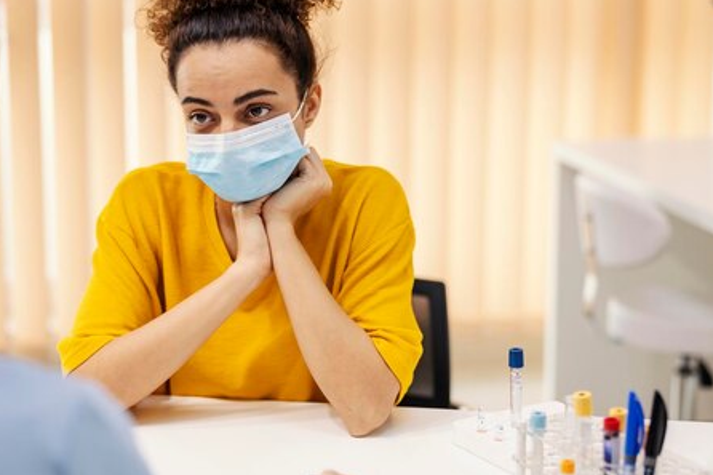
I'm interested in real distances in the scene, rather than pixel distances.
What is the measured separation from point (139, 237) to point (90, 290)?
0.11 meters

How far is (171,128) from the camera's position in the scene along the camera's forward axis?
132 inches

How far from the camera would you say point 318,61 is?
1.85 metres

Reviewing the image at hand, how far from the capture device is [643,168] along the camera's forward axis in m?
2.95

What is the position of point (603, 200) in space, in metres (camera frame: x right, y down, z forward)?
(0.52, -0.08, 2.63)

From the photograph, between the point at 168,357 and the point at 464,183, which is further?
the point at 464,183

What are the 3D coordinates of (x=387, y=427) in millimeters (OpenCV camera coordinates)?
(40, 243, 1588)

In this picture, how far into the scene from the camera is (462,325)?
3.65 meters

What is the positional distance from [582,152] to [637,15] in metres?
0.66

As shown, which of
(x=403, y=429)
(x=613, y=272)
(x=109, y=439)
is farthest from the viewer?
(x=613, y=272)

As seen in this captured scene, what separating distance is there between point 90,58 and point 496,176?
3.93 ft

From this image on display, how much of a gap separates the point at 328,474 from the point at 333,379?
0.35m

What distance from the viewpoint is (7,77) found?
3.21m

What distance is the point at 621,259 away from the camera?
266 centimetres

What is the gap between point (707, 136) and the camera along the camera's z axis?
3.49 m

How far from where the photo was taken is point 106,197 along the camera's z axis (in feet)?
11.0

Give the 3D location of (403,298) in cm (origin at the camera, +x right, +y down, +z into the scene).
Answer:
(7, 8, 173)

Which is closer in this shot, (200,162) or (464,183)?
(200,162)

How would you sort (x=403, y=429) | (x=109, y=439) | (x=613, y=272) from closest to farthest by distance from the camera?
(x=109, y=439) → (x=403, y=429) → (x=613, y=272)

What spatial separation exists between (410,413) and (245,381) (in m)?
0.25

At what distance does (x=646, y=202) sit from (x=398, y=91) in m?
1.03

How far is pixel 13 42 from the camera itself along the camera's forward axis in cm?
318

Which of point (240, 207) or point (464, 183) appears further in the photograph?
point (464, 183)
